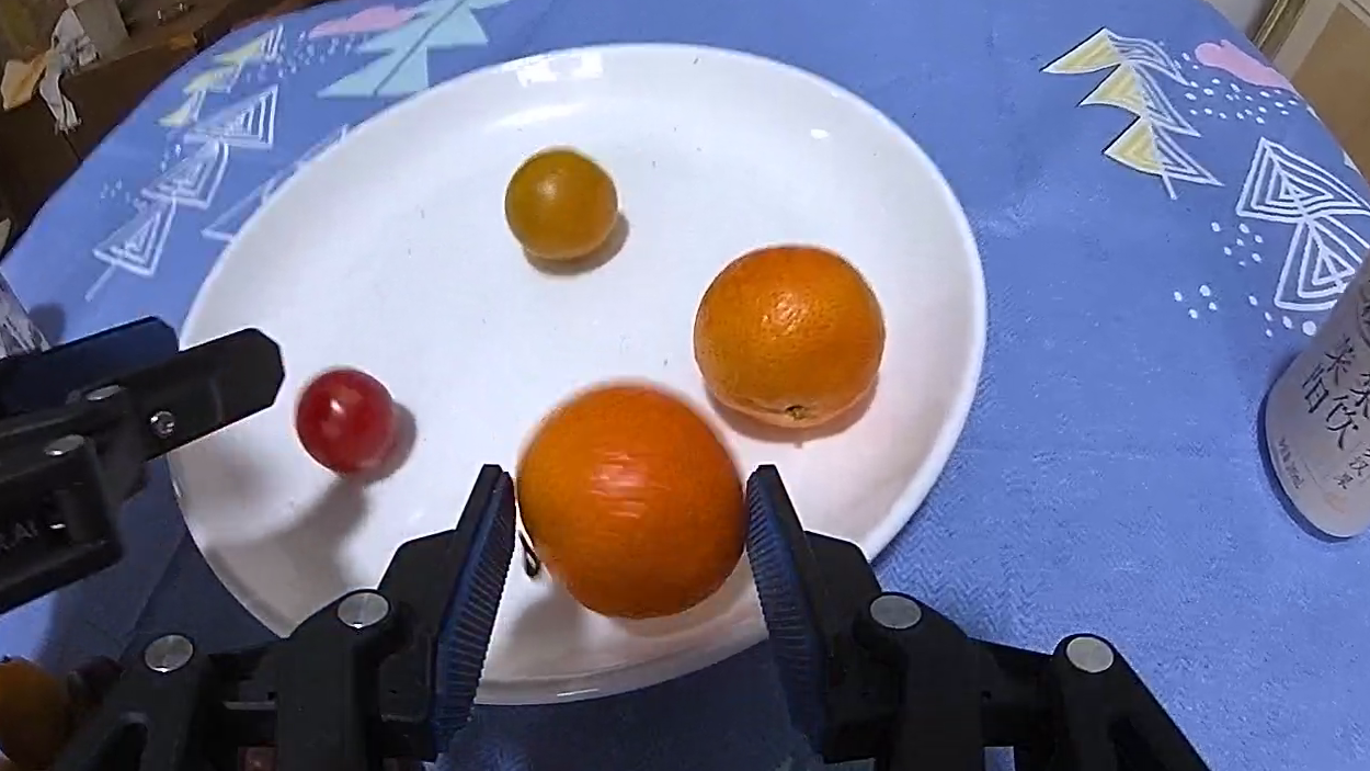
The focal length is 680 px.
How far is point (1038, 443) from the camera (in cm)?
16.8
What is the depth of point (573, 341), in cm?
21.2
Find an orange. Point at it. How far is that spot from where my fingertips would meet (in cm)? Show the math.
Where the fingertips would meet: pixel (637, 498), depth ≈ 12.9 cm
Orange: pixel (629, 492), depth ≈ 10.0 cm
Ahead = object depth − fingertip depth = 10.0 − 12.9 = -2.9 cm
Right of the fingertips ≈ -0.1 cm
Down from the fingertips ≈ -0.9 cm
Total distance = √(ahead² + right² + down²) = √((-2.9)² + (-0.1)² + (-0.9)²) = 3.0 cm
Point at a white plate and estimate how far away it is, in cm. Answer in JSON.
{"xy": [386, 260], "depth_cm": 25.1}
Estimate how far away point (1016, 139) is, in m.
0.253
